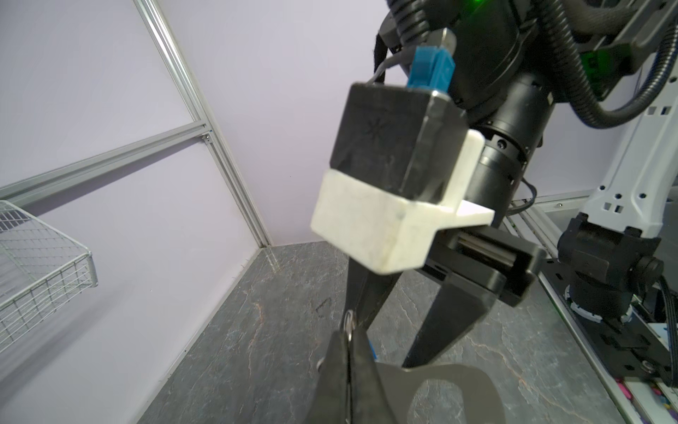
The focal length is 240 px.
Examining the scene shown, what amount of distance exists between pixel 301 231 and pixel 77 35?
0.625 metres

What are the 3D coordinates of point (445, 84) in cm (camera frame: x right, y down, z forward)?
(2.9, -3.3, 6.9)

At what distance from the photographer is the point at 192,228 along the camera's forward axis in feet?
2.035

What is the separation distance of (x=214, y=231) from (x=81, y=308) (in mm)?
303

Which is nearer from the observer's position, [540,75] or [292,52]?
[540,75]

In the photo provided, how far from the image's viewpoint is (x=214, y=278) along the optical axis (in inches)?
25.84

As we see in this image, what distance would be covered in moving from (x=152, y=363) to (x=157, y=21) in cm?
71.4

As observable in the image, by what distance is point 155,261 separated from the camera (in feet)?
1.730

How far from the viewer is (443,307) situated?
0.378 ft

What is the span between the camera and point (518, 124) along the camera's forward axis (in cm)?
13.7

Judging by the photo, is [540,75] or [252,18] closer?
[540,75]

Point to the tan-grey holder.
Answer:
(473, 382)

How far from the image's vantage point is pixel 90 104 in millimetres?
444

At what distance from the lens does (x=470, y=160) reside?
0.233ft

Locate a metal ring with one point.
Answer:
(349, 322)

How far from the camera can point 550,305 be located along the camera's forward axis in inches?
15.13

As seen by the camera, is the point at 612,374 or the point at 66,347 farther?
the point at 66,347

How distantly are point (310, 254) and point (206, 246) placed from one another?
0.935ft

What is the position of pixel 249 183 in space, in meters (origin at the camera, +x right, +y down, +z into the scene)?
(-0.296, -0.077, 0.757)
